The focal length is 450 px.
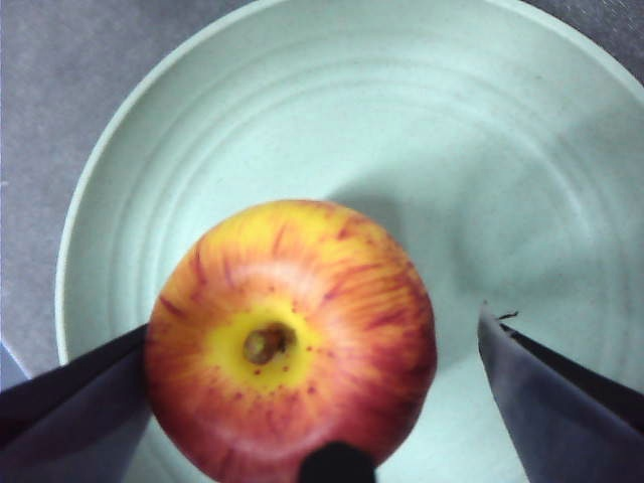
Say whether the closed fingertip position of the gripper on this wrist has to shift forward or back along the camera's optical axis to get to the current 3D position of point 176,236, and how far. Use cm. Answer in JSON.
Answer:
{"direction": "forward", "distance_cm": 2.9}

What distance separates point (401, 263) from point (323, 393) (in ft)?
0.106

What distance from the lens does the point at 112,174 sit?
5.92 inches

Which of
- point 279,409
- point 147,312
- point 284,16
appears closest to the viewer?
point 279,409

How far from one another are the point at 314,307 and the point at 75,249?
9.8 centimetres

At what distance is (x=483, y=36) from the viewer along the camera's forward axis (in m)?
0.136

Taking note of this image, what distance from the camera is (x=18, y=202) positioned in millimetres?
178

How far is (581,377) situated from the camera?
0.097 meters

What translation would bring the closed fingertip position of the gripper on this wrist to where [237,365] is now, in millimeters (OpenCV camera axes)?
(-19, 1, -38)

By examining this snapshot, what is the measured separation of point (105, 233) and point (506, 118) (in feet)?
0.450

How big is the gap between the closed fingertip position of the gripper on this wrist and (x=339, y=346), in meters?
0.043

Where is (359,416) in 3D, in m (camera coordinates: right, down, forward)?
(0.006, 0.034, 0.089)

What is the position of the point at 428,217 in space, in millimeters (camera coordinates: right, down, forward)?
(33, -7, 152)

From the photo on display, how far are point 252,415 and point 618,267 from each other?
120 mm

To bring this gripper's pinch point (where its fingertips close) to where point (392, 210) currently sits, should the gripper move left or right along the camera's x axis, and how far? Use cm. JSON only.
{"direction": "right", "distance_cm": 2.1}

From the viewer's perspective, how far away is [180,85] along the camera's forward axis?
0.489 feet

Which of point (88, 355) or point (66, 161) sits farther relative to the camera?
point (66, 161)

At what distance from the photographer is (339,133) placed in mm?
155

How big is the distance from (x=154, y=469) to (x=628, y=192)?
0.181 meters

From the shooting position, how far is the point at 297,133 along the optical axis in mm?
158

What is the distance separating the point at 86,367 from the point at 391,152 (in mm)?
107

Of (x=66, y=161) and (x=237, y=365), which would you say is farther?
(x=66, y=161)

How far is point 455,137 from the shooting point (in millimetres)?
147

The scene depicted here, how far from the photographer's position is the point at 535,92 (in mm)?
137

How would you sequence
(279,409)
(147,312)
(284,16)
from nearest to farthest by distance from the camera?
1. (279,409)
2. (284,16)
3. (147,312)

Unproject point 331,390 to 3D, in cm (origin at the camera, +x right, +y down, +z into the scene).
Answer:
(0.0, 3.0, 9.0)
